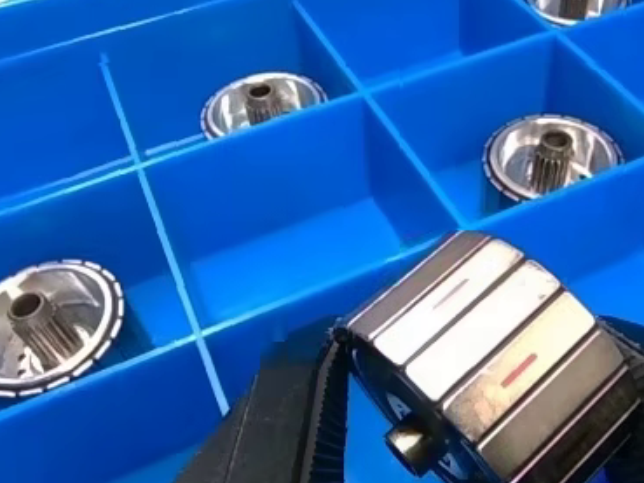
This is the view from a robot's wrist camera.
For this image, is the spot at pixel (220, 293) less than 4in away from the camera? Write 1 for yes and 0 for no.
0
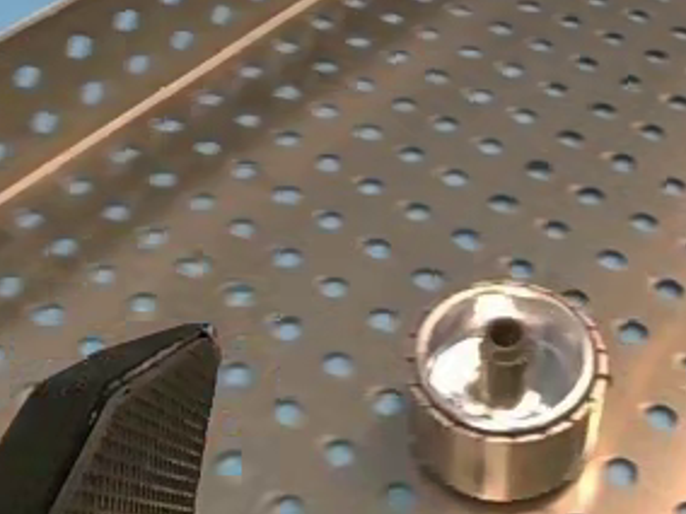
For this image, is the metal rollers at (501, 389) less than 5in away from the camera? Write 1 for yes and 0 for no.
0
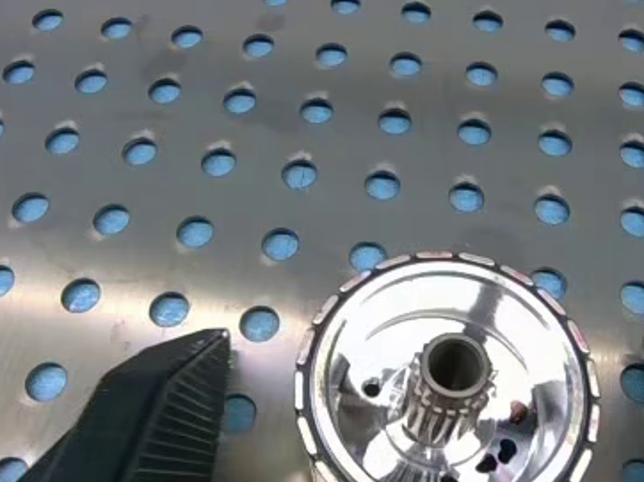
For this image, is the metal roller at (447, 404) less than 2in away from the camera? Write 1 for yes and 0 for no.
0
